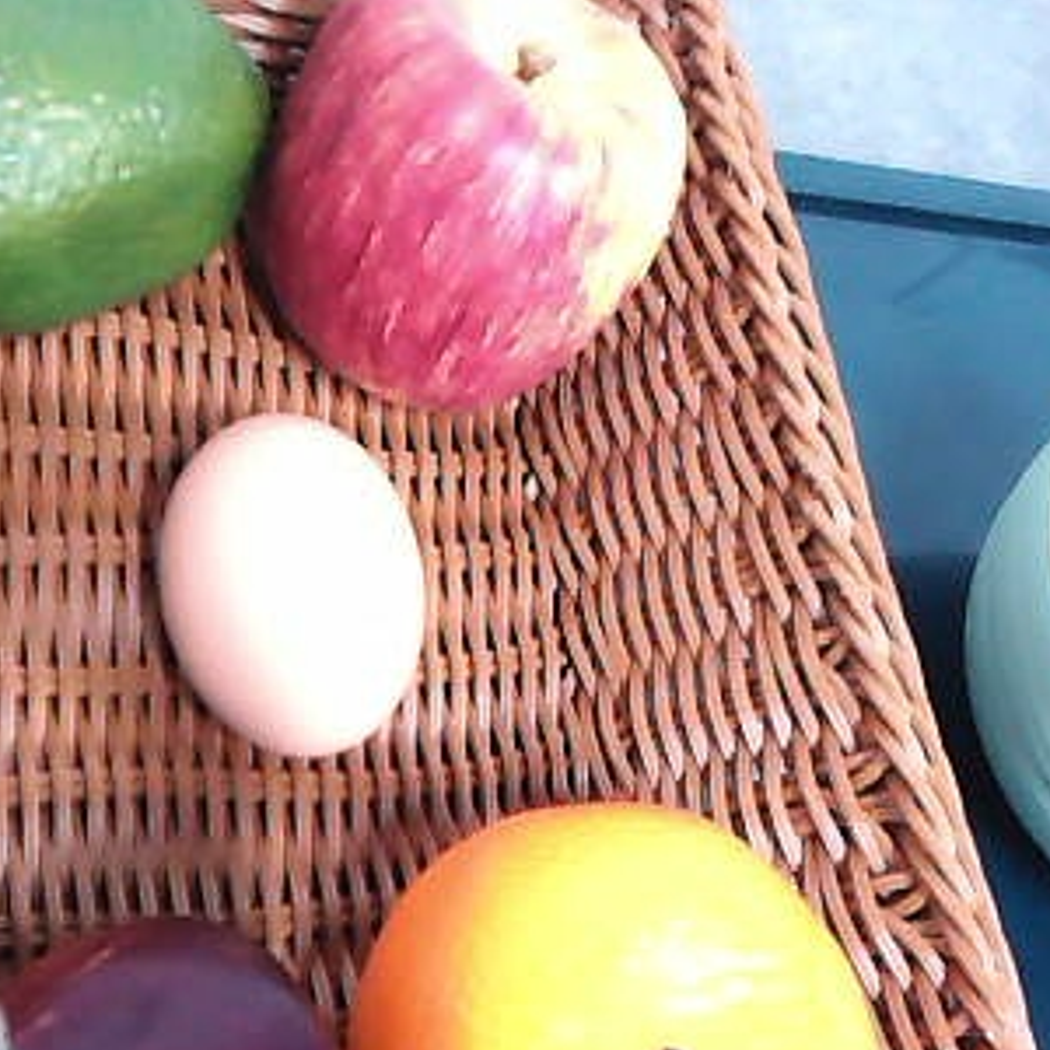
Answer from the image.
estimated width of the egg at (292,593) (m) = 0.044
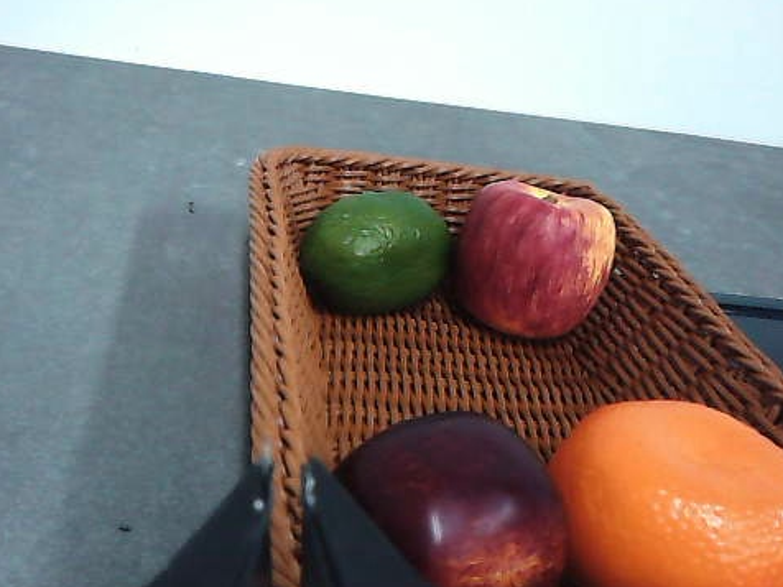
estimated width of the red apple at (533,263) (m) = 0.067
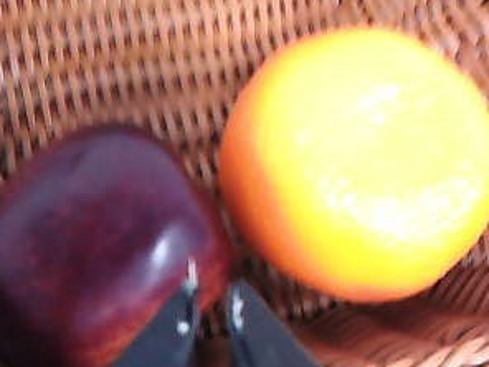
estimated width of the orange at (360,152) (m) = 0.073
